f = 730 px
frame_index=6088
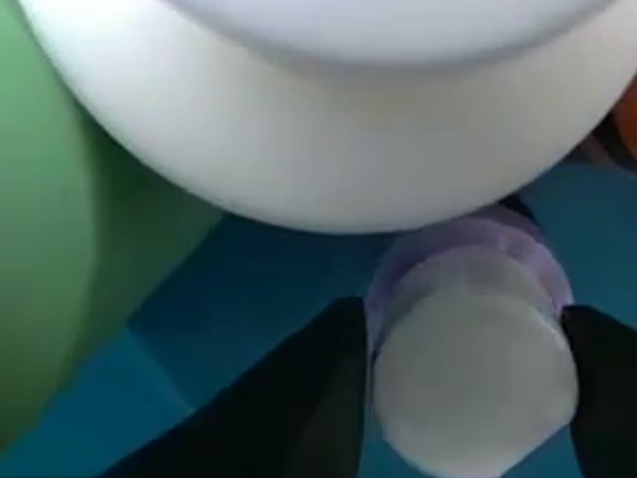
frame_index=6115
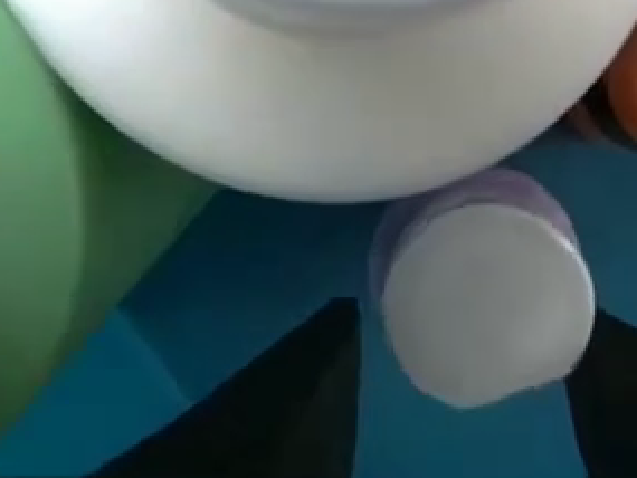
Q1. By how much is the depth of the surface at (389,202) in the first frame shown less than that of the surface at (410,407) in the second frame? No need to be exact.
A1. 15 cm

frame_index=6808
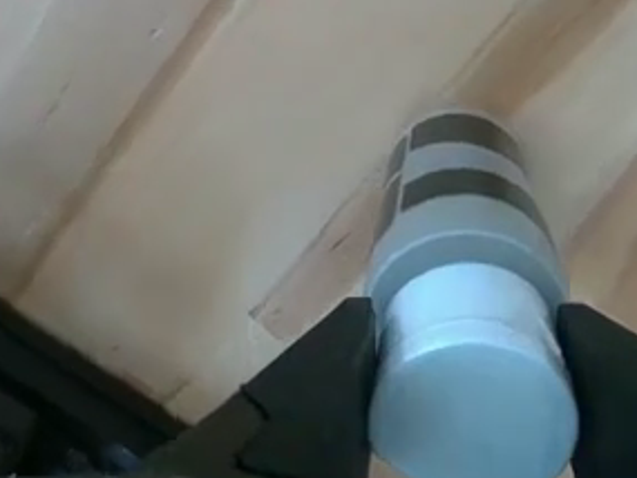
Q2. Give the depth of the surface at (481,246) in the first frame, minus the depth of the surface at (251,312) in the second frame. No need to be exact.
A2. -10 cm

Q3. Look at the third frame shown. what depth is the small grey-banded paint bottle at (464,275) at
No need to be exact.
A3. 10 cm

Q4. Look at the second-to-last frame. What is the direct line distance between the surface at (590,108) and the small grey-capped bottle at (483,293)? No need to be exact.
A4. 7 cm

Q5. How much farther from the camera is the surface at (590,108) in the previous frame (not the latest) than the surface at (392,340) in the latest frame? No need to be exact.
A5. 4 cm

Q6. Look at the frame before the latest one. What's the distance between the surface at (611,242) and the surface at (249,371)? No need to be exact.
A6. 14 cm

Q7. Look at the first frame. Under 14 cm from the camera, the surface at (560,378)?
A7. Yes

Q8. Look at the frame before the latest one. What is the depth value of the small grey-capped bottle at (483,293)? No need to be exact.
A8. 9 cm

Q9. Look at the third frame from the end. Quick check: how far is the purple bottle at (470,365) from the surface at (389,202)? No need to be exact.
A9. 4 cm

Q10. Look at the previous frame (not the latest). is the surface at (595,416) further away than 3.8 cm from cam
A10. Yes

